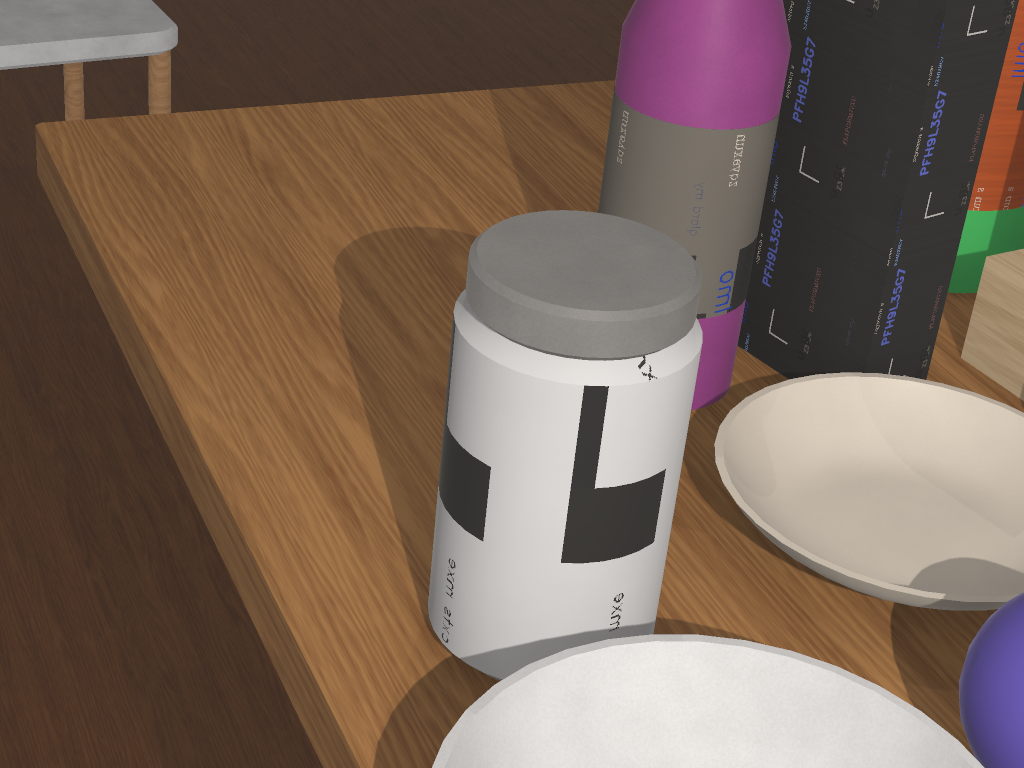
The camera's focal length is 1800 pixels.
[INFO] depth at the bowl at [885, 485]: 25.3in
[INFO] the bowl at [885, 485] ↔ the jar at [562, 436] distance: 7.9in
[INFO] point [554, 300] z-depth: 18.6in
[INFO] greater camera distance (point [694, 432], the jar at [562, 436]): Point [694, 432]
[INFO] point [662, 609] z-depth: 22.7in
